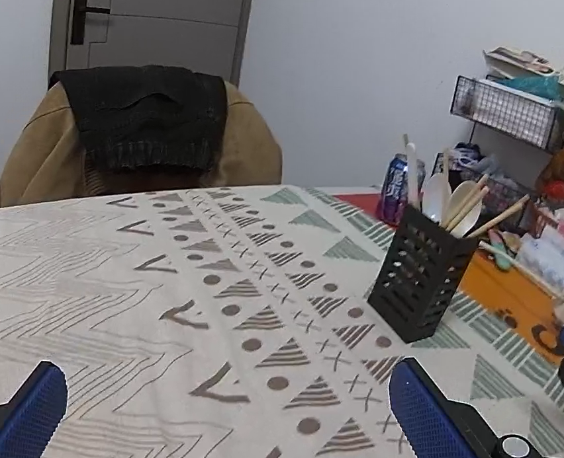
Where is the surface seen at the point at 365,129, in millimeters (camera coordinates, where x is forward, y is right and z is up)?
(1304, 279, 329)

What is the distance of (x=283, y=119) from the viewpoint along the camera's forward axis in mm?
1655

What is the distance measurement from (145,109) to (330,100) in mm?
918

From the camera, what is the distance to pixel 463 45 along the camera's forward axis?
95.4cm

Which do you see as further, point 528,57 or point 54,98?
point 528,57

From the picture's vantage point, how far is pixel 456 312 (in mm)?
462

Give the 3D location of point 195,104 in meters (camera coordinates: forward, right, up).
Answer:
(0.701, -0.151, 0.227)

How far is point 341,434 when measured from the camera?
277mm

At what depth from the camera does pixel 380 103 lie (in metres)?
1.24

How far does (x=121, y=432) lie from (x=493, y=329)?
41.7 cm

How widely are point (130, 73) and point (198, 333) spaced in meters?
0.54

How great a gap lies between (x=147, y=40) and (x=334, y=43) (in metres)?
0.79

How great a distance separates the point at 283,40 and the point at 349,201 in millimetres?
1109

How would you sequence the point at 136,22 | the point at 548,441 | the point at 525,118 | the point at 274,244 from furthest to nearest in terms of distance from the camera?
the point at 136,22 → the point at 525,118 → the point at 274,244 → the point at 548,441

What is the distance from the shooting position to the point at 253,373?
317 mm

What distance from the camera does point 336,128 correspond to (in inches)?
55.65

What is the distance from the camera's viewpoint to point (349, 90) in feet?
4.36

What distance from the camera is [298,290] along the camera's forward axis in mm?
434

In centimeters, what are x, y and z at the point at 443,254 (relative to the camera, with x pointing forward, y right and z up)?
(35.5, 14.9, -2.2)

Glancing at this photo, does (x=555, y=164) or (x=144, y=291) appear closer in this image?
(x=144, y=291)

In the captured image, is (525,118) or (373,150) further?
(373,150)

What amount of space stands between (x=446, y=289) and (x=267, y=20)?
1.61 m

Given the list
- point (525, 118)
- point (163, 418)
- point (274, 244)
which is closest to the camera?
point (163, 418)
